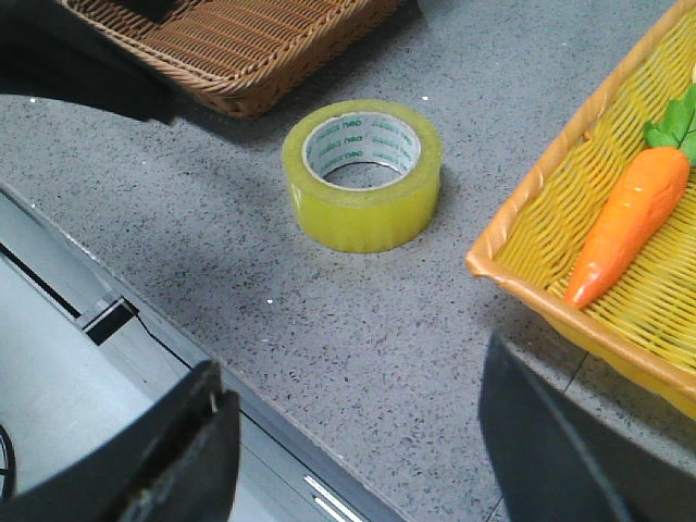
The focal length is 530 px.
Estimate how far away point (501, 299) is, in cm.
34.4
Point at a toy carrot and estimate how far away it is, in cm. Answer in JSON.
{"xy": [650, 187], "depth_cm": 34.0}
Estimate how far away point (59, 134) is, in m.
0.47
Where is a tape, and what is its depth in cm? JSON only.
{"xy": [356, 131], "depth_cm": 40.7}
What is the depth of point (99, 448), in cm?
8.0
